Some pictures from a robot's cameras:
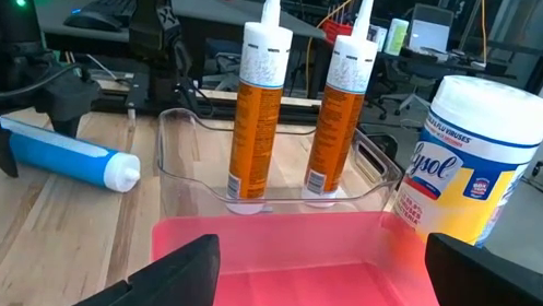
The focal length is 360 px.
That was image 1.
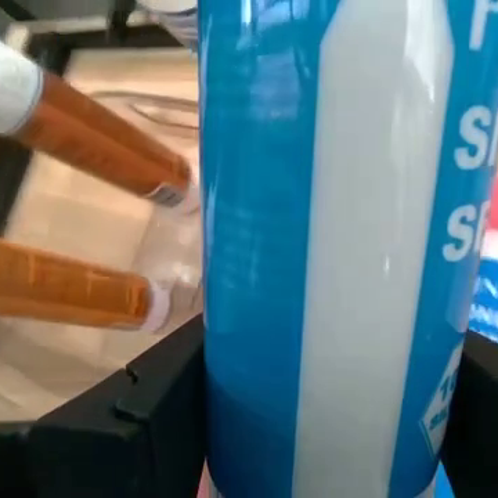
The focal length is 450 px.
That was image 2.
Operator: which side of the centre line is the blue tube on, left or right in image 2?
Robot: right
